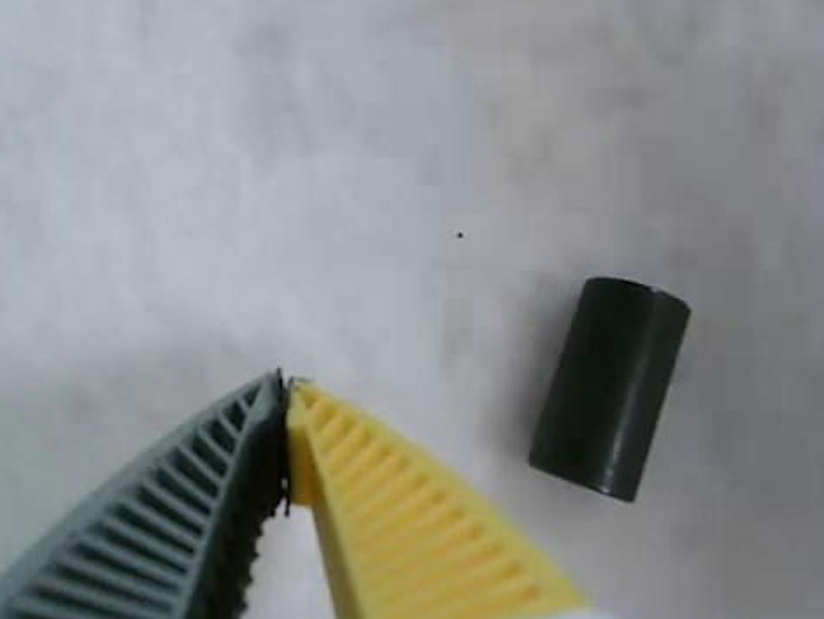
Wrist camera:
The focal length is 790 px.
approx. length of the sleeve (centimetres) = 3.4
